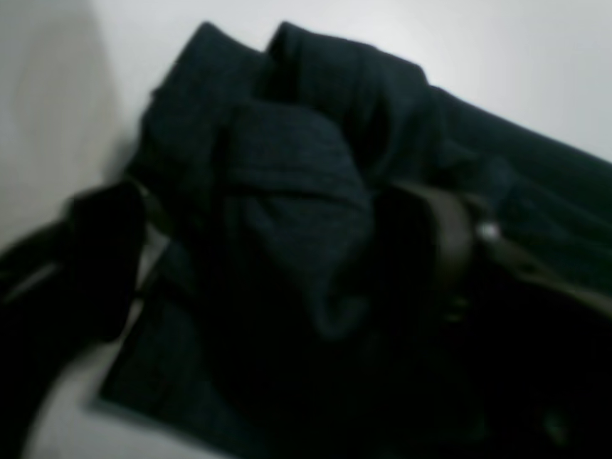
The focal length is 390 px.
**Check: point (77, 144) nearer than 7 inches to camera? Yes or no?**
Yes

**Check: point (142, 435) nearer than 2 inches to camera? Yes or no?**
No

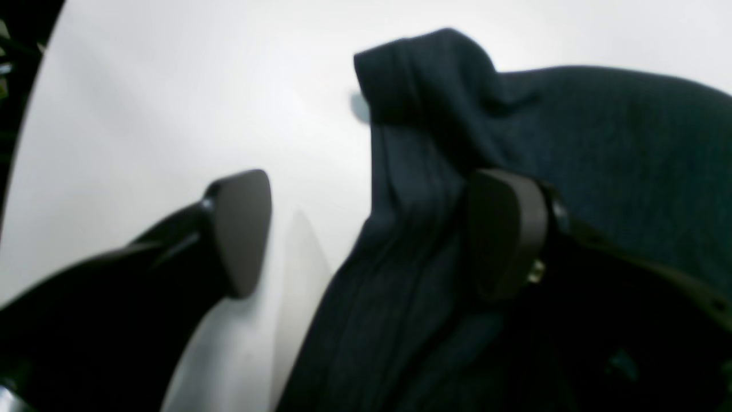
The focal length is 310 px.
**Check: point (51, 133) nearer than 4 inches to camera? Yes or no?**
No

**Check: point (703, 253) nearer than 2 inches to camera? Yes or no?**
No

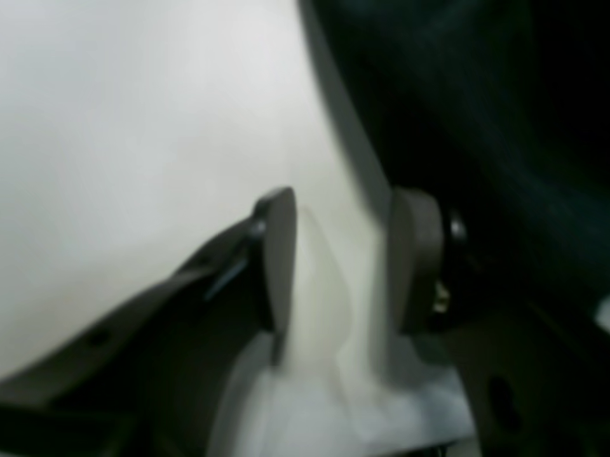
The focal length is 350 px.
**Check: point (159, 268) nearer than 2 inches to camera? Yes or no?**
No

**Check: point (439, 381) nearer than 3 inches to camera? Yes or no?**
No

